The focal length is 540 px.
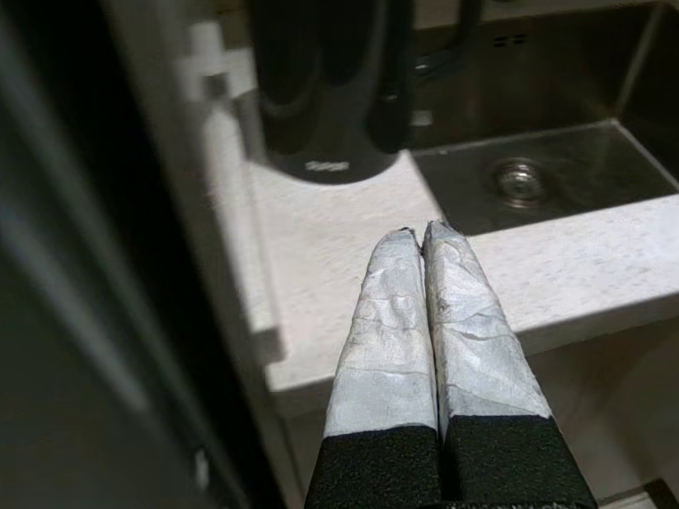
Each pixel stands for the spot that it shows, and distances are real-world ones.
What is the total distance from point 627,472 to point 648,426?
0.244m

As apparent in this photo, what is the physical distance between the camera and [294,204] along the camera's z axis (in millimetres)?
483

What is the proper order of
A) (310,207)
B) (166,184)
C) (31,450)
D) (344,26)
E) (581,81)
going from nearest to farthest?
(31,450) < (166,184) < (344,26) < (310,207) < (581,81)

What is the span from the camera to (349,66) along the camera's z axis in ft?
1.394

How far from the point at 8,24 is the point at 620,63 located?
0.905 metres

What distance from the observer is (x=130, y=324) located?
255mm

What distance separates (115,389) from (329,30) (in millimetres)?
306

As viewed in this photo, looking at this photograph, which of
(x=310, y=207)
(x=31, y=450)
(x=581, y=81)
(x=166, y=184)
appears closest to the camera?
(x=31, y=450)

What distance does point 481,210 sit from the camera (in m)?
0.794

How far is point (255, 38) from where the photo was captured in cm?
42.9

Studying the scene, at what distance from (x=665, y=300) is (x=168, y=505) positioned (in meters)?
0.383

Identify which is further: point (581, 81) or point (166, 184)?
point (581, 81)

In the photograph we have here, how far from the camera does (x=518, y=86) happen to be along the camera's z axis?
0.839 metres

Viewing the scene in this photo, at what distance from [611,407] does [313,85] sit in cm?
49.8

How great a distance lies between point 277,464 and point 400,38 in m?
0.373

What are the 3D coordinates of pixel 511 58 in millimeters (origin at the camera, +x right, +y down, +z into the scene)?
(260, -296, 803)

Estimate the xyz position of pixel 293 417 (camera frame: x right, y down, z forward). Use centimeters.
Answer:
(-3.4, 12.5, 40.6)

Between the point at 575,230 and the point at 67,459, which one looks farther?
the point at 575,230

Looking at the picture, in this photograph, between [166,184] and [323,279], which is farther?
[323,279]

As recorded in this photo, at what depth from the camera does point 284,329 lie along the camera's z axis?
1.275 ft

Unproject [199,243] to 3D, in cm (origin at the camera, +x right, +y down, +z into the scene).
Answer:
(-6.9, -0.5, 27.2)

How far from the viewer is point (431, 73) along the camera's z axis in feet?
1.564

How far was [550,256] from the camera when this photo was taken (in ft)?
1.411
